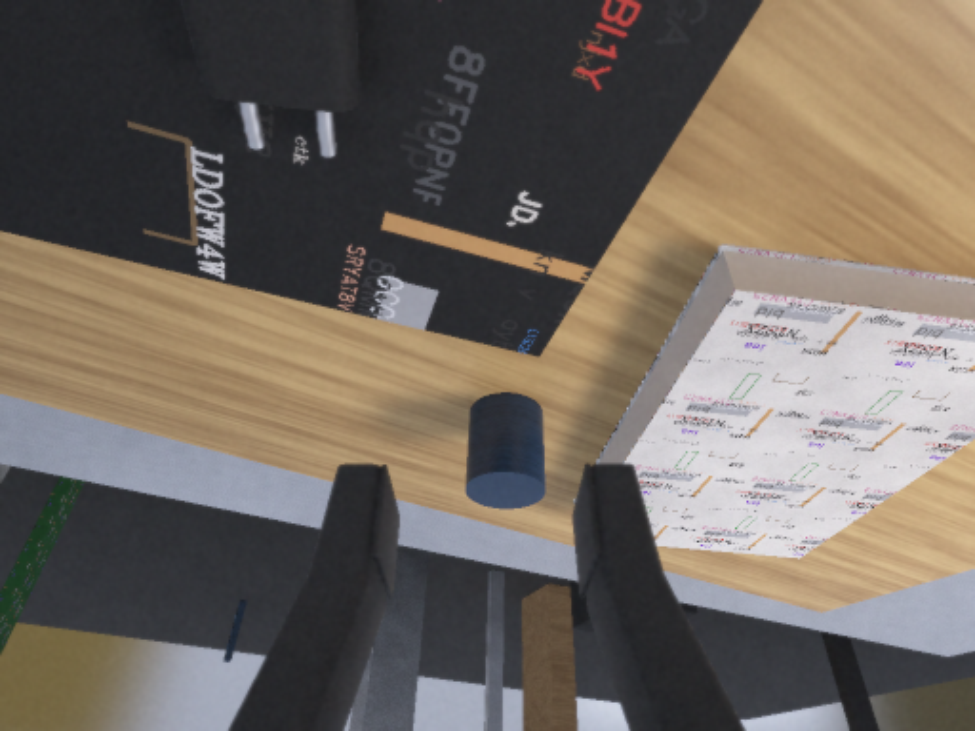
[INFO] the book near <796, 398> forward separation from the fingertips along the gripper's axis: 80 millimetres
[INFO] Euclidean distance to the cylinder near <505, 452> from fingertips: 136 millimetres
[INFO] end effector tip to the book near <417, 179> distance: 99 millimetres
[INFO] the spot at pixel <86, 366> approach-axis distance ahead of gripper: 113 millimetres
[INFO] the book near <796, 398> left-right relation to gripper: right
